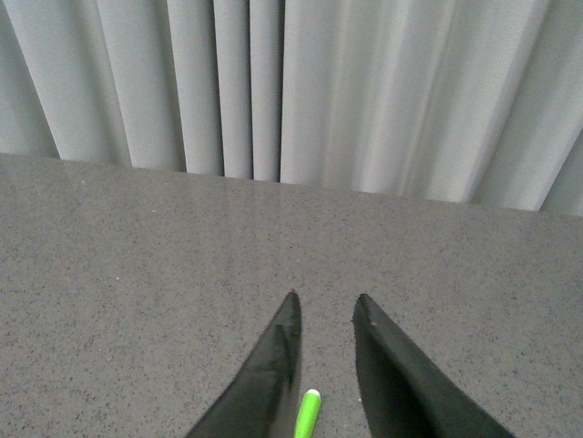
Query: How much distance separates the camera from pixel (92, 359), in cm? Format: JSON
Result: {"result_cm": 34.6}
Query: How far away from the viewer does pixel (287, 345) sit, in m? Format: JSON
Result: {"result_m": 0.076}
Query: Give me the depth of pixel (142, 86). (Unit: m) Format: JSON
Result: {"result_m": 0.572}
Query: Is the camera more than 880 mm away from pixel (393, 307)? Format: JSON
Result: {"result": false}
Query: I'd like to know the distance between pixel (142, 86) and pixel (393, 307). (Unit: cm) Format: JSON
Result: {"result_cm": 49.7}
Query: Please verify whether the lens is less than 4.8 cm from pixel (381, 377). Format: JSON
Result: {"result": false}
